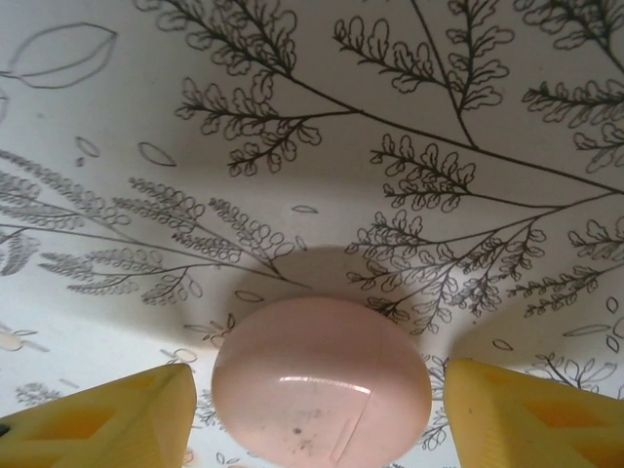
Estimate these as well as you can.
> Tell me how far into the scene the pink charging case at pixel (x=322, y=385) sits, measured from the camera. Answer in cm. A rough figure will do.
7 centimetres.
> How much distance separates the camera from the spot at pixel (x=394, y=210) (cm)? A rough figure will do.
7 centimetres.
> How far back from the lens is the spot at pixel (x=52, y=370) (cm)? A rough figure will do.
11 centimetres.
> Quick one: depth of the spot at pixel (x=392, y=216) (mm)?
73 millimetres.
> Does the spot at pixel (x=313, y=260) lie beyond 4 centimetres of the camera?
Yes.
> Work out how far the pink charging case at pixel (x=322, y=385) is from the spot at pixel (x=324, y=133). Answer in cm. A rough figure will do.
5 centimetres.
